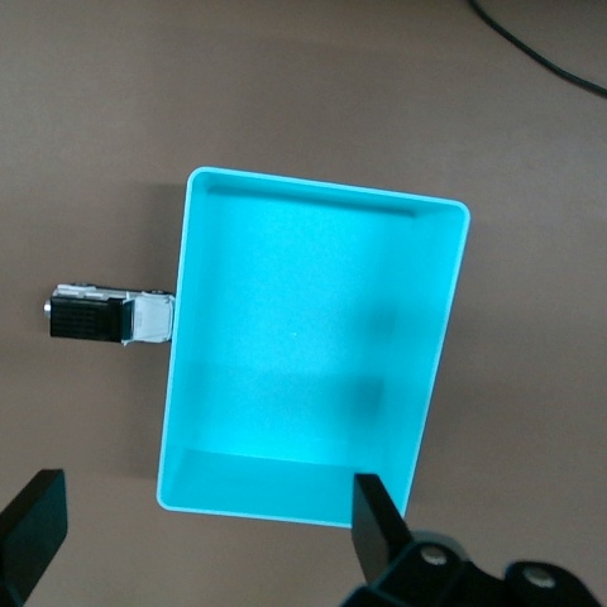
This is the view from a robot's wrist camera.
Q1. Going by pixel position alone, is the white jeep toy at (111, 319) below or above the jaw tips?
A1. Above

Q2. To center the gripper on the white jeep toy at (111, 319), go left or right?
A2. Left

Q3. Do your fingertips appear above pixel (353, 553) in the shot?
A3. Yes

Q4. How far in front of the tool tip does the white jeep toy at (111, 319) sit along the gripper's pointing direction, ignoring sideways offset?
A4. ~31 cm

